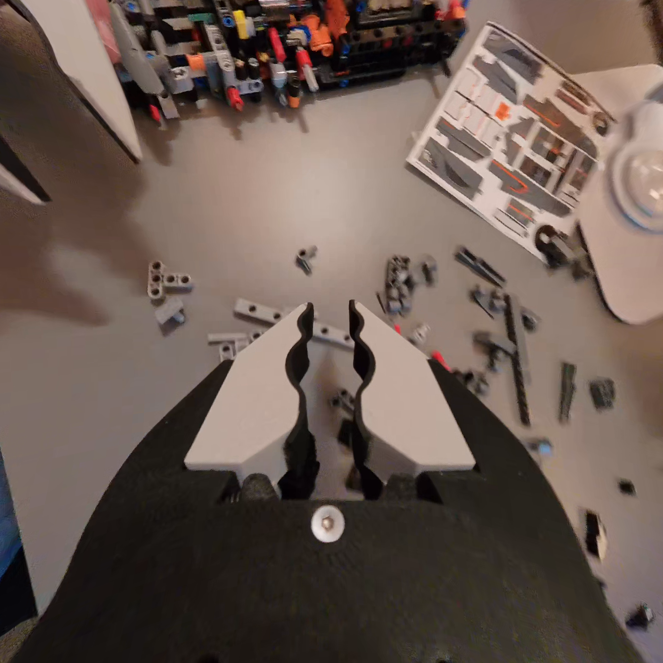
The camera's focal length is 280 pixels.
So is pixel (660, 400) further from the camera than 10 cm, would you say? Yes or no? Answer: Yes
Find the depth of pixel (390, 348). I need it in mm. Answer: Its depth is about 99 mm.
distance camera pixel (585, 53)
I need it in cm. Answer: Approximately 26 cm.
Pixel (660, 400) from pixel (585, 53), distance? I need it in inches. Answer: Close to 13 in.
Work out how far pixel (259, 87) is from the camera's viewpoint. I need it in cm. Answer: That's 18 cm.
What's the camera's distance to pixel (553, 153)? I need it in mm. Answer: It's about 237 mm away.
